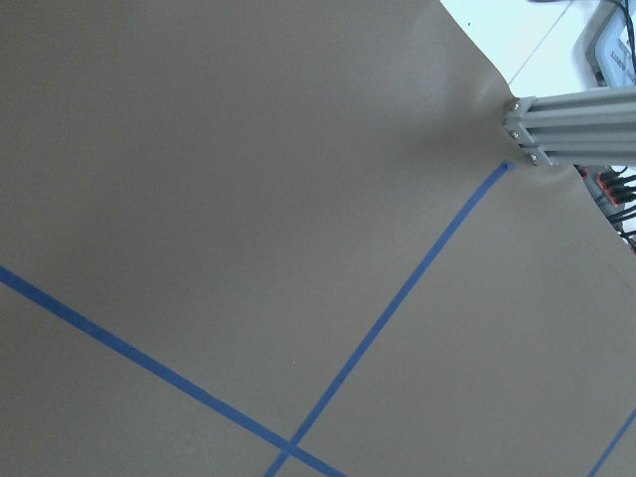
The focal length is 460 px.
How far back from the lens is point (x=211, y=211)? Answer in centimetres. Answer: 38
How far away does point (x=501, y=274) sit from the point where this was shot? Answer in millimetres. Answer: 487
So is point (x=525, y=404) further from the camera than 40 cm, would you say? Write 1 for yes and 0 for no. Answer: 1
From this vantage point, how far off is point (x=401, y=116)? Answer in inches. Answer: 16
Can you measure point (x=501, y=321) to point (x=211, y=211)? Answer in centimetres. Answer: 33
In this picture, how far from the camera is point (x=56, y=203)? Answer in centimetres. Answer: 34
